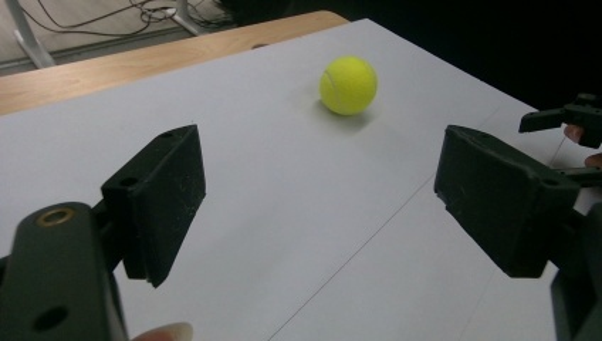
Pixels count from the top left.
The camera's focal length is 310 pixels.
<question>Need depth of pixel column 418, row 220 from the camera. Roughly is fine. Reply in plain English.</question>
<answer>From the lens, pixel column 418, row 220 is about 29 centimetres away.</answer>
<question>How far is pixel column 470, row 294 from me, looking through this camera? Roughly is fine. Reply in plain English.</question>
<answer>The camera sees pixel column 470, row 294 at a depth of 24 centimetres.</answer>
<question>In terms of distance to the camera, which is greater: pixel column 376, row 264 or pixel column 337, row 166? Reply in plain English.</question>
<answer>Of pixel column 376, row 264 and pixel column 337, row 166, the more remote from the camera is pixel column 337, row 166.</answer>
<question>Please report the distance between the lens and pixel column 168, row 120. Roughly is fine. Reply in plain English.</question>
<answer>The distance from the camera to pixel column 168, row 120 is 31 centimetres.</answer>
<question>Tell me the distance from the camera to pixel column 90, row 139. Roughly is fine. Reply in plain English.</question>
<answer>Pixel column 90, row 139 is at a depth of 28 centimetres.</answer>
<question>Need depth of pixel column 92, row 114 from the camera. Roughly is fine. Reply in plain English.</question>
<answer>The picture puts pixel column 92, row 114 at a depth of 30 centimetres.</answer>
<question>What's the 3D distance pixel column 376, row 264 to pixel column 418, row 220? Roughly is fine. Reply in plain English.</question>
<answer>The direct distance between pixel column 376, row 264 and pixel column 418, row 220 works out to 7 centimetres.</answer>
